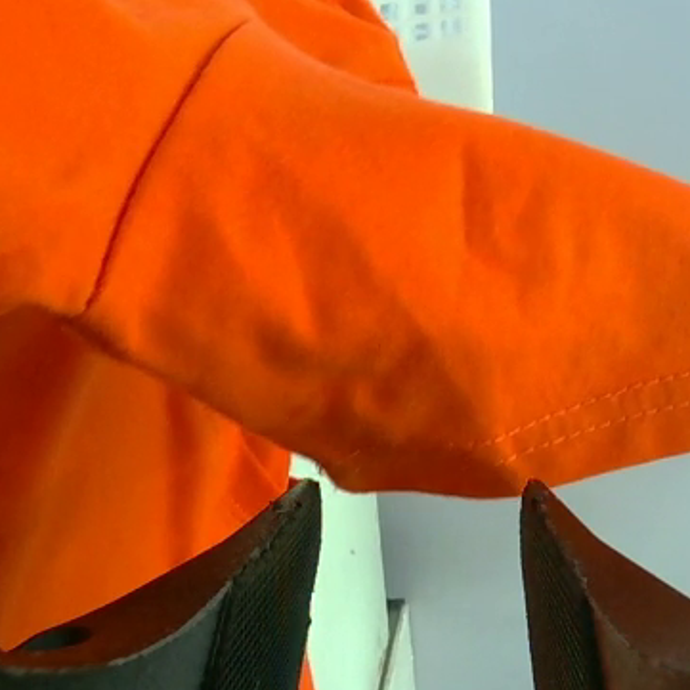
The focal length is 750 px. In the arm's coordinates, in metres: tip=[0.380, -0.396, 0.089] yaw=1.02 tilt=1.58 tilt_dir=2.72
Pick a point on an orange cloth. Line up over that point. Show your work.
Orange cloth: at (163, 237)
Where the gripper would land: (30, 558)
Error right in the image ≈ -0.067 m, after correcting for the viewing angle (in raw pixels, the point is right of the landing spot)
Error up in the image ≈ 0.001 m
Image right, in the arm's axes = (cos(yaw), sin(yaw)) = (cos(1.02), sin(1.02)) = (0.523, 0.852)
Image up, in the arm's axes = (-sin(yaw), cos(yaw)) = (-0.852, 0.523)
Move = error right · image right + error up · image up = -0.067 · (0.523, 0.852) + 0.001 · (-0.852, 0.523) = (-0.036, -0.057) m
Target = tip + move = (0.380, -0.396) + (-0.036, -0.057) = (0.344, -0.453) m
Distance to move = √((-0.036)² + (-0.057)²) = 0.067 m
Lined up before moving (within 0.02 m)? 0.067 ≥ 0.02, so no
